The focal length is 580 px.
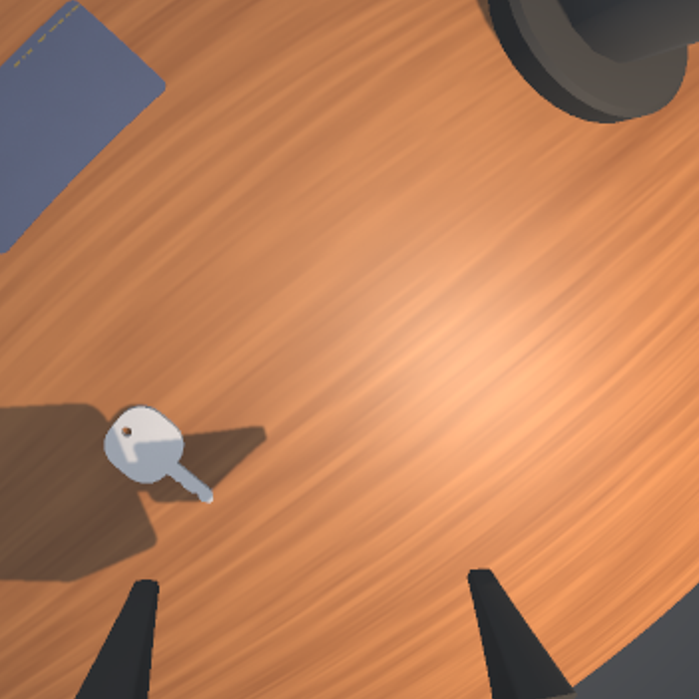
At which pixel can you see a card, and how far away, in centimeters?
(38, 124), 17.6 centimeters

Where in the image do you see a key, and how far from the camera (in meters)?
(150, 449), 0.202 meters

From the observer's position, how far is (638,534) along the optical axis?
26.0cm

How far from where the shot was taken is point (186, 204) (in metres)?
0.19

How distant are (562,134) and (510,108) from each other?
0.03 meters

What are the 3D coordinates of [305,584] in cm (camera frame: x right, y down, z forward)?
(-1.7, 9.8, 22.8)

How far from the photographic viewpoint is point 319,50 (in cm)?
19.2

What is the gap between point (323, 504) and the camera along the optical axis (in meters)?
0.22

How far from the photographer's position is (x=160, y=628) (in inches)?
8.66

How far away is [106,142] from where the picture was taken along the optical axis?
18.2cm

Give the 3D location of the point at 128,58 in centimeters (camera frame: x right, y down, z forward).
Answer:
(-7.4, -10.6, 17.8)

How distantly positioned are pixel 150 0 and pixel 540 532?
27.1cm

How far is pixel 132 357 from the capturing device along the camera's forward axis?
0.20 meters

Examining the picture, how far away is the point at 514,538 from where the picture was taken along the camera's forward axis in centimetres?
24.4
